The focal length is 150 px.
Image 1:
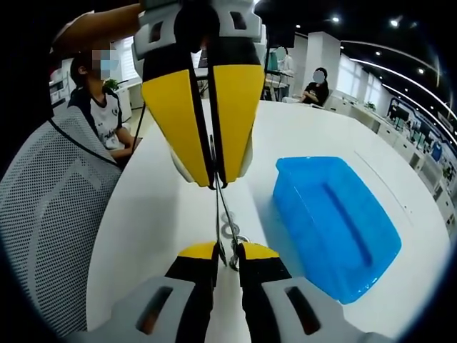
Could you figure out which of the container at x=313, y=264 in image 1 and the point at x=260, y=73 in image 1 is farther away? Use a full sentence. Depth comparison of the container at x=313, y=264 in image 1 and the point at x=260, y=73 in image 1: the farther is the container at x=313, y=264 in image 1.
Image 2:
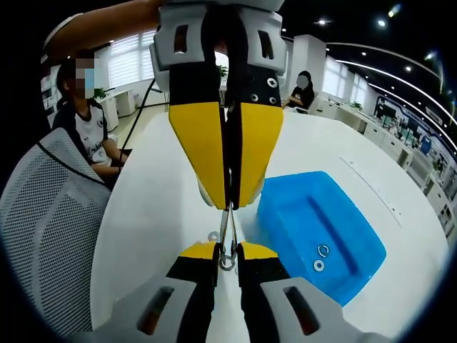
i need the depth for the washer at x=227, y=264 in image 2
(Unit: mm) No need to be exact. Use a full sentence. Seen from the camera, the washer at x=227, y=264 in image 2 lies at a depth of 144 millimeters.
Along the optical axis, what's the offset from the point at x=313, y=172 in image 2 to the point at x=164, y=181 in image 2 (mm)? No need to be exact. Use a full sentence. Taking the point at x=313, y=172 in image 2 as the reference, the point at x=164, y=181 in image 2 is farther away by 41 millimeters.
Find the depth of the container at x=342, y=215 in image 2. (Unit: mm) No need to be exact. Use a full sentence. The distance from the camera to the container at x=342, y=215 in image 2 is 163 millimeters.
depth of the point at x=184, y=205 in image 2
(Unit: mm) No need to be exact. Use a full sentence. The point at x=184, y=205 in image 2 lies at roughly 205 millimeters from the camera.
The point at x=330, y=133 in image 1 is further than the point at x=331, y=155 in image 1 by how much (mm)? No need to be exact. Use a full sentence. The depth of the point at x=330, y=133 in image 1 exceeds that of the point at x=331, y=155 in image 1 by 112 millimeters.
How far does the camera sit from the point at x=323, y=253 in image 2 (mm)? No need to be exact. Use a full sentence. The camera sees the point at x=323, y=253 in image 2 at a depth of 148 millimeters.
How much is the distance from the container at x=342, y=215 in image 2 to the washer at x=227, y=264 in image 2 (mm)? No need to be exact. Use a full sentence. The actual distance between the container at x=342, y=215 in image 2 and the washer at x=227, y=264 in image 2 is close to 168 millimeters.
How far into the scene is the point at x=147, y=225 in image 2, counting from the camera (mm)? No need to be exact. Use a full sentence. The point at x=147, y=225 in image 2 lies at roughly 172 millimeters from the camera.
